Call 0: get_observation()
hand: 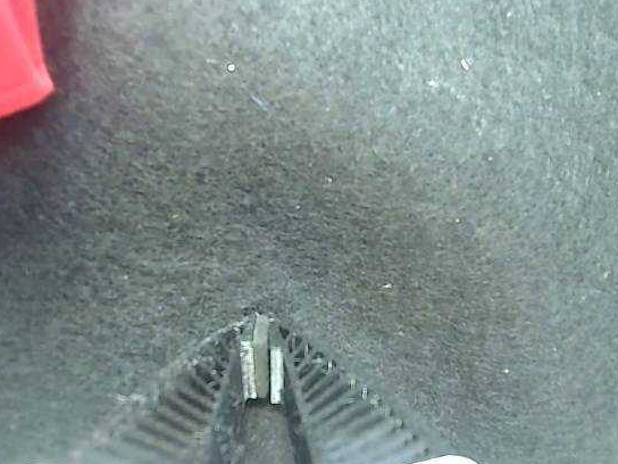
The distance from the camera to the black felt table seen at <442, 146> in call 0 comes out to 14.0 cm.
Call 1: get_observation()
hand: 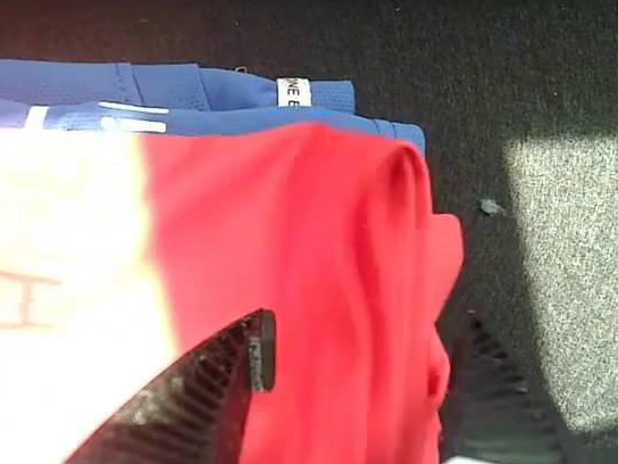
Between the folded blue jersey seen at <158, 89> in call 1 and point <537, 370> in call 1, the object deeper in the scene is point <537, 370> in call 1.
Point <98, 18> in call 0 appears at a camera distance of 12.3 cm.
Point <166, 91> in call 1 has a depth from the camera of 16.7 cm.
